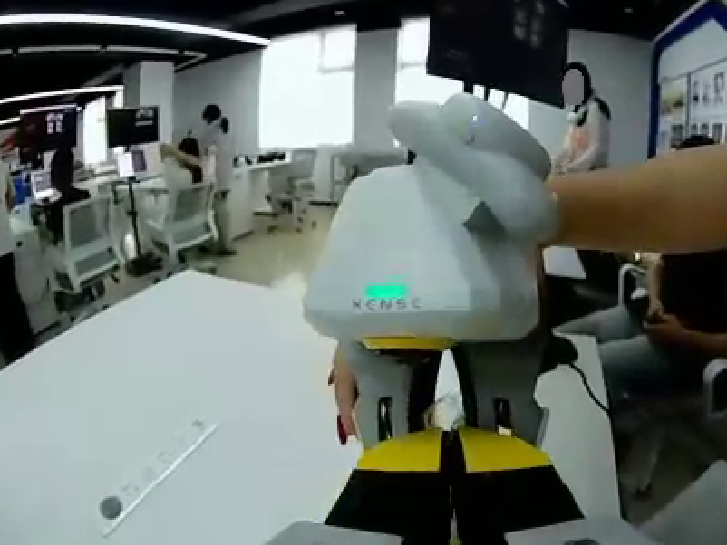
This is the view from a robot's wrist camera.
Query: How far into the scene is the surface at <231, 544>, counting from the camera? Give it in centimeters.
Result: 34.6 cm.
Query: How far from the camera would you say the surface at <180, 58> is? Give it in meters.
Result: 5.609 m.
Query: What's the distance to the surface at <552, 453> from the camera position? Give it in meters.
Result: 0.441 m.
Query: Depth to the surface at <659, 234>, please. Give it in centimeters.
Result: 19.3 cm.
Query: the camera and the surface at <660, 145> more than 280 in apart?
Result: No.
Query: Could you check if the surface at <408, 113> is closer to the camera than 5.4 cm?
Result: No.
